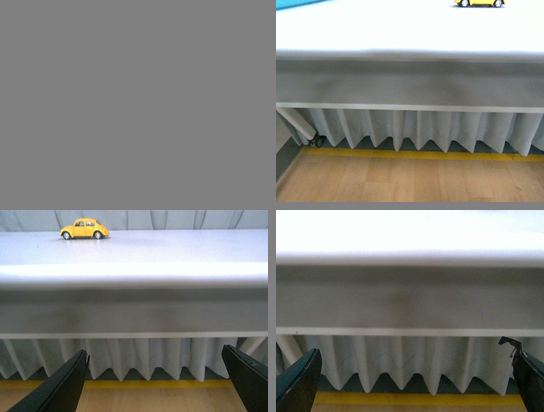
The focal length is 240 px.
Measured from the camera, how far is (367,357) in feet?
2.695

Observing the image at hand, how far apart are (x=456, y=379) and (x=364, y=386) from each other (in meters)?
0.338

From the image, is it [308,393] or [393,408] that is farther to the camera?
[393,408]

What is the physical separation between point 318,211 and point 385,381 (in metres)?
0.721

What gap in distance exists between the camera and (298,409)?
0.079 metres

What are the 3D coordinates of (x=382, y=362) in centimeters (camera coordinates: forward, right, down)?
(85.1, -9.8, 18.4)

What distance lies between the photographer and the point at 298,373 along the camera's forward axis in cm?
7.9

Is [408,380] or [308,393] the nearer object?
[308,393]

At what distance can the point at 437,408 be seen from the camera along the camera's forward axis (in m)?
0.852

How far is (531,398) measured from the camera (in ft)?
0.299

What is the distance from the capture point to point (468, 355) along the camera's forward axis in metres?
0.823

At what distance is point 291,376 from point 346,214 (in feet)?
0.786

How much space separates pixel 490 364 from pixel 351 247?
0.764 m

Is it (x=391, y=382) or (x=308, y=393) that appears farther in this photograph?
(x=391, y=382)

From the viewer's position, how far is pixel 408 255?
0.205m

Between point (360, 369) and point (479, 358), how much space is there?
1.394 ft

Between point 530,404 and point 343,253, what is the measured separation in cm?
17.2

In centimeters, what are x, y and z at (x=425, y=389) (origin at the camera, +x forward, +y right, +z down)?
(88.3, 5.3, 28.7)

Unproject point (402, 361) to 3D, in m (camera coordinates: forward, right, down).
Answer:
(0.840, -0.028, 0.178)

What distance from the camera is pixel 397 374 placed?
33.83 inches

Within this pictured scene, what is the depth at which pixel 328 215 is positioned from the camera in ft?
0.870
